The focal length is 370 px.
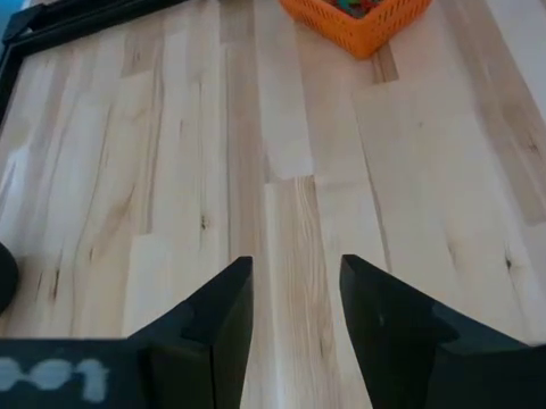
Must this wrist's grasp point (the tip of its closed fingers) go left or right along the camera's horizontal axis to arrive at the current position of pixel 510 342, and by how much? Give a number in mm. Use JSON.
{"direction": "right", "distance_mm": 31}

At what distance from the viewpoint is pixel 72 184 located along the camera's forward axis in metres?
0.394

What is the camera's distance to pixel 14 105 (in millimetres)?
493

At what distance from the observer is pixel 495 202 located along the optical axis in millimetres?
264

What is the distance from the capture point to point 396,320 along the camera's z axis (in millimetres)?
72

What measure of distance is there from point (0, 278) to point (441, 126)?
40.8 centimetres

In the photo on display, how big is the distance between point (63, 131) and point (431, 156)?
407mm

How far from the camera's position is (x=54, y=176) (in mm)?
408

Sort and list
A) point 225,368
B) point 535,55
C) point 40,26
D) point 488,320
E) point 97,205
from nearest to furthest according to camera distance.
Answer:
point 225,368 < point 488,320 < point 535,55 < point 97,205 < point 40,26

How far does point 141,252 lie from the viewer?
1.085 feet

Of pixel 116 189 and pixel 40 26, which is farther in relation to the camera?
pixel 40 26

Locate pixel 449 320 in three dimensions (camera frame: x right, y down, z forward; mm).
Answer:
(32, 21, 67)

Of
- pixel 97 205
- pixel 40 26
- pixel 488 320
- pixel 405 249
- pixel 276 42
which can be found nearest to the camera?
pixel 488 320

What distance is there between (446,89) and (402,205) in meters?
0.114

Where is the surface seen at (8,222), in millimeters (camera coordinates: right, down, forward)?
(-291, 19, 397)

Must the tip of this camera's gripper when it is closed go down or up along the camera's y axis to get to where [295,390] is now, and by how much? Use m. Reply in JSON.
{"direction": "down", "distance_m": 0.106}

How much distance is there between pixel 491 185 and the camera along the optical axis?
0.270m

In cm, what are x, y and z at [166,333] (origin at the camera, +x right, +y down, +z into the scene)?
(-1.8, 2.2, 6.2)

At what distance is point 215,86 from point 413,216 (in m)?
0.245

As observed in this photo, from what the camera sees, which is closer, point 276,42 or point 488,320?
point 488,320

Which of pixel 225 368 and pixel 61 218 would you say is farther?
pixel 61 218

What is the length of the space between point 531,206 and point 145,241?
308 millimetres

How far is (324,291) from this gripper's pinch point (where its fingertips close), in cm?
17.0

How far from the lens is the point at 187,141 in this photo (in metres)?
0.372

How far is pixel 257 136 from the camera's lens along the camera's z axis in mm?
350

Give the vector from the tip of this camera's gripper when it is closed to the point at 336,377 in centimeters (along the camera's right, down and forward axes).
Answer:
(3.4, 9.5, 13.5)

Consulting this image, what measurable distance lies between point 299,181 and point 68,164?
0.271m
